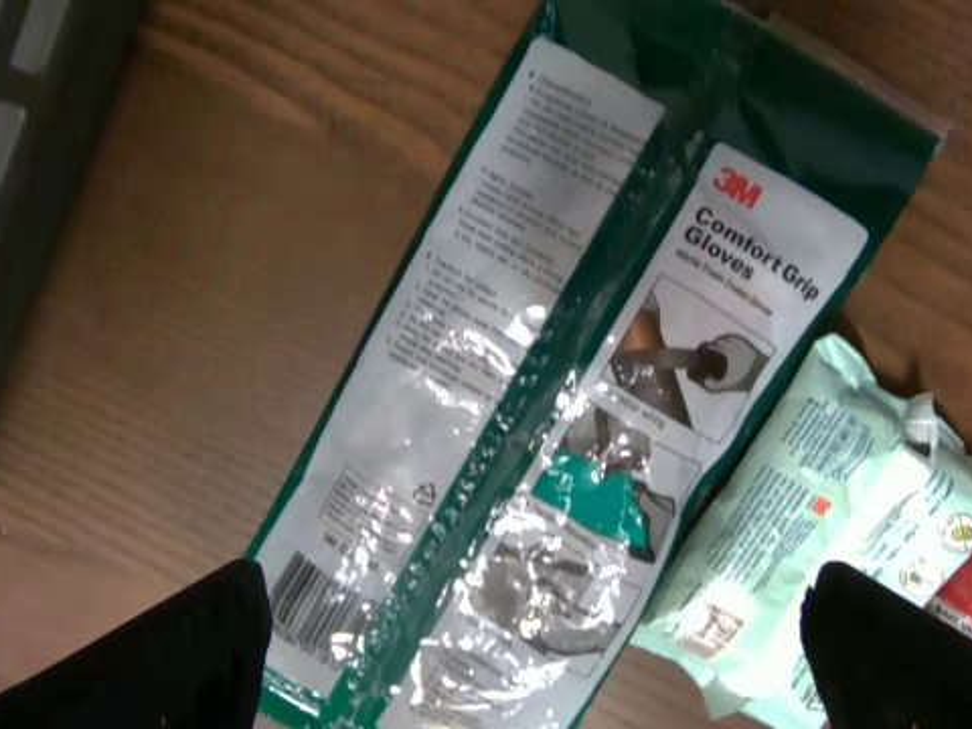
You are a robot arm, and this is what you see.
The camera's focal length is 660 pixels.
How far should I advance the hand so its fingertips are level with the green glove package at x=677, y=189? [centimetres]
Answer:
Roughly 14.3 centimetres ahead of the tips.
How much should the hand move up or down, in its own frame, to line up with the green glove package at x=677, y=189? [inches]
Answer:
It's 1.2 inches up.
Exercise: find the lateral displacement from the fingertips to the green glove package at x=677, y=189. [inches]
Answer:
Estimate: 1.9 inches right.
